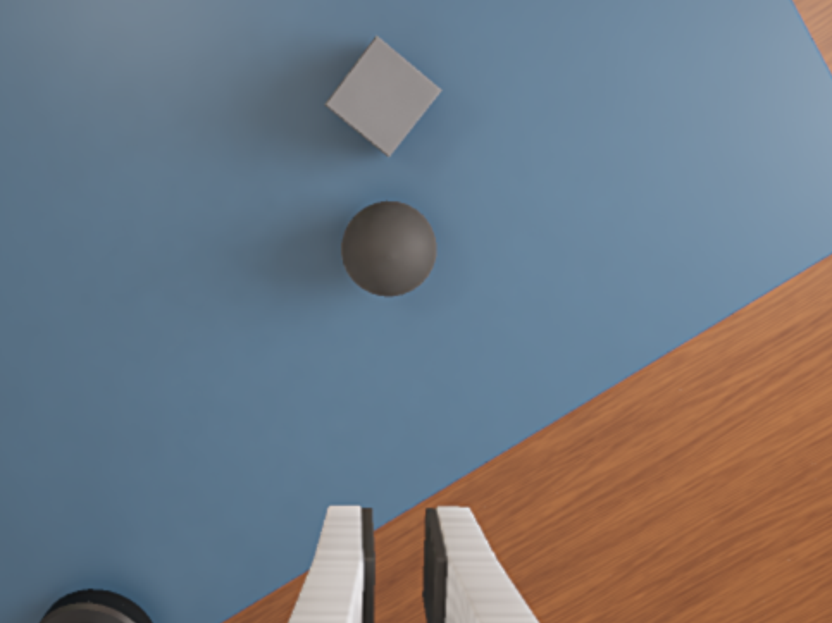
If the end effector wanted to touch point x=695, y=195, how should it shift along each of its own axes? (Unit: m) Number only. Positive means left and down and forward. [-0.201, -0.043, 0.340]
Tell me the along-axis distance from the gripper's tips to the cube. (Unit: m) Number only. 0.300
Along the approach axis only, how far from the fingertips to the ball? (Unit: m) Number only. 0.291
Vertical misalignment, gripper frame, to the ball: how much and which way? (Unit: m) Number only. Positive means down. -0.018
